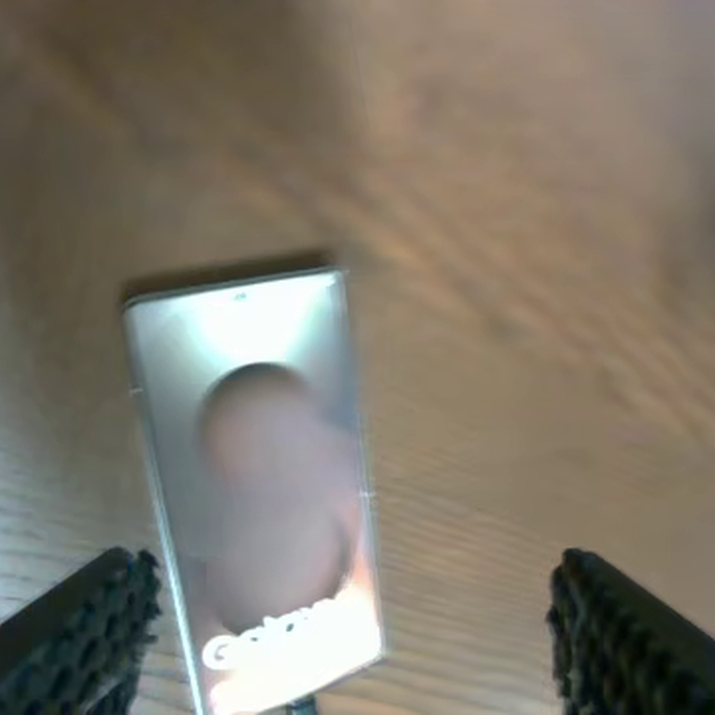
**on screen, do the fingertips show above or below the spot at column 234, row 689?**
Above.

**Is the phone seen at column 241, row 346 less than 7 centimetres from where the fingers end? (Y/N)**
N.

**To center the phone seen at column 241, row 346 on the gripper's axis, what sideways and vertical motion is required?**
Left 3.8 centimetres; down 2.0 centimetres.

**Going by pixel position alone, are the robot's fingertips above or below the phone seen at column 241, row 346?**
Below.

